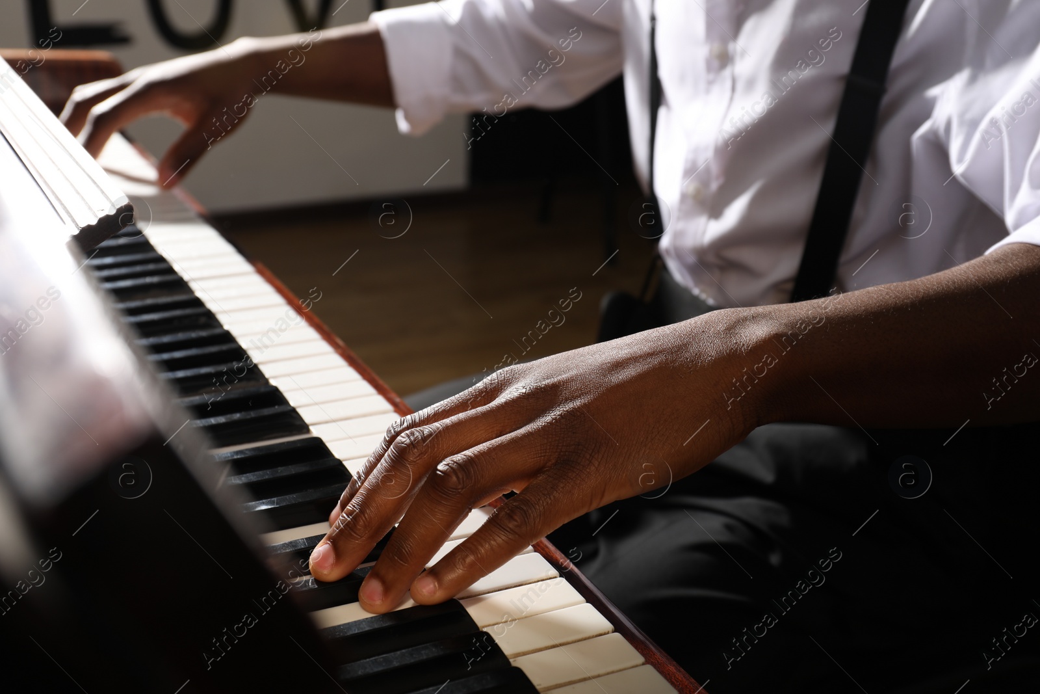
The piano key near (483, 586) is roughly 21 millimetres across.
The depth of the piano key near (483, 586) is 654 millimetres.
